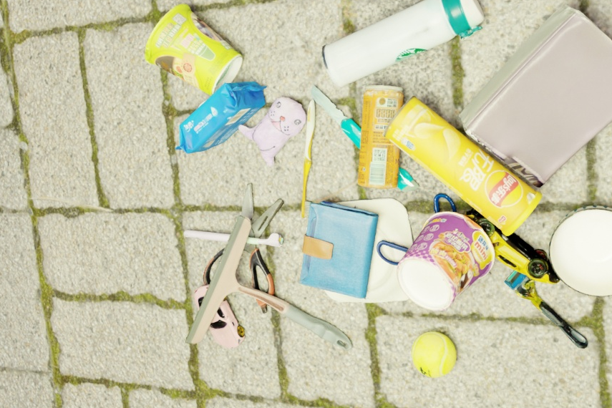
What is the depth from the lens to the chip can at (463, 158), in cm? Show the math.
Edges: (395, 117), (527, 218)
Real size across the line of sight: about 22.1 cm
Apparent size = sqrt((527 - 395)^2 + (218 - 117)^2) = 166 px
Focal length: about 660 px
Depth = focal length * real size / apparent size = 660 * 22.1 / 166 = 87.9 cm
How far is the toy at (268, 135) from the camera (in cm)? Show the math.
Edges: (256, 145), (302, 105)
Real size across the line of sight: about 9.4 cm
Apparent size = sqrt((302 - 256)^2 + (145 - 105)^2) = 61 px
Depth = focal length * real size / apparent size = 660 * 9.4 / 61 = 101.7 cm
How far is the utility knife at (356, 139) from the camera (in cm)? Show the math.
Edges: (311, 87), (412, 188)
Real size across the line of sight: about 21.5 cm
Apparent size = sqrt((412 - 311)^2 + (188 - 87)^2) = 143 px
Depth = focal length * real size / apparent size = 660 * 21.5 / 143 = 99.2 cm
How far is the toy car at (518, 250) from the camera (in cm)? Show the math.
Edges: (465, 214), (552, 267)
Real size across the line of sight: about 14.0 cm
Apparent size = sqrt((552 - 465)^2 + (267 - 214)^2) = 102 px
Depth = focal length * real size / apparent size = 660 * 14.0 / 102 = 90.6 cm
